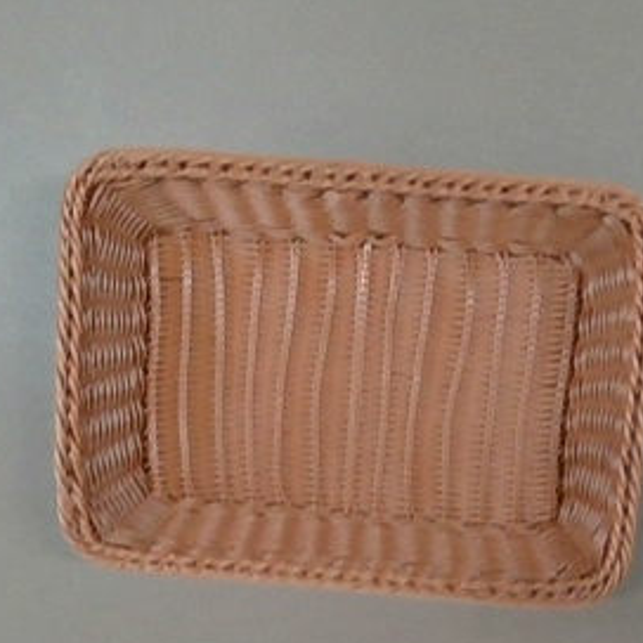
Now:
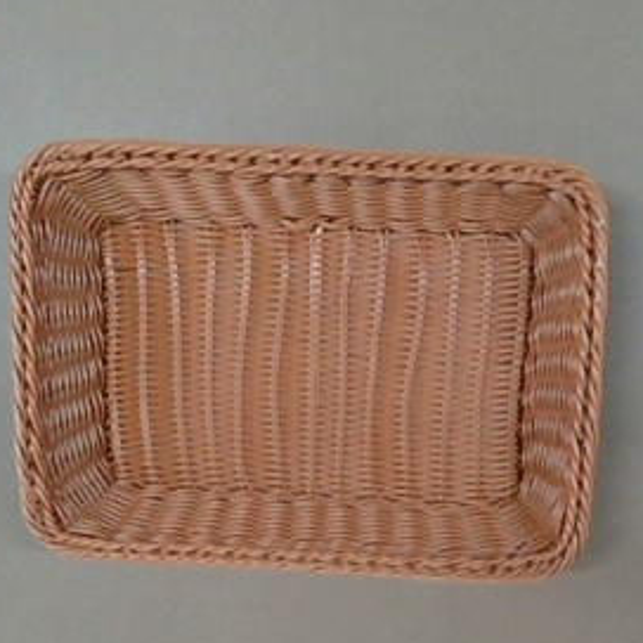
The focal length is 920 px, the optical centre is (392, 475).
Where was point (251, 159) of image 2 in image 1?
[306, 173]
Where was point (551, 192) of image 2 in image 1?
[606, 217]
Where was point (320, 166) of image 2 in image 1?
[375, 183]
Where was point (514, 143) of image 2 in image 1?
[565, 165]
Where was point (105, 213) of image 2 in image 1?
[153, 222]
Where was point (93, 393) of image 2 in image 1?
[133, 402]
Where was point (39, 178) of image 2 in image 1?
[91, 185]
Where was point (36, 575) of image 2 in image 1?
[66, 584]
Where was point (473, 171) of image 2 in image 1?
[529, 193]
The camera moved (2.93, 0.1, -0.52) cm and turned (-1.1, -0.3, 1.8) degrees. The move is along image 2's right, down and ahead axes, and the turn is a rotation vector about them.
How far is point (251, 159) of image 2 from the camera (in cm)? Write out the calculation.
Match in image 1: (306, 173)
Lens distortion: small
With the camera's turn undone = (306, 173) rotated by (1.1, 0.3, -1.8) degrees = (301, 156)
Parallax in x = 301 - 251 = 50 px
Pixels from centre = 301 - 392 = -91 px
Depth = (focal length * move right - pixels from centre * move ahead) / parallax = (920 * 2.93 - (-91) * (-0.52)) / 50 = (2695.6 - 47.32) / 50 = 2648.28 / 50 = 53.0 cm
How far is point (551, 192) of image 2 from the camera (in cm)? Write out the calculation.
Match in image 1: (606, 217)
Lens distortion: small
With the camera's turn undone = (606, 217) rotated by (1.1, 0.3, -1.8) degrees = (604, 191)
Parallax in x = 604 - 551 = 53 px
Pixels from centre = 604 - 392 = 212 px
Depth = (focal length * move right - pixels from centre * move ahead) / parallax = (920 * 2.93 - 212 * (-0.52)) / 53 = (2695.6 - (-110.24)) / 53 = 2805.84 / 53 = 52.9 cm
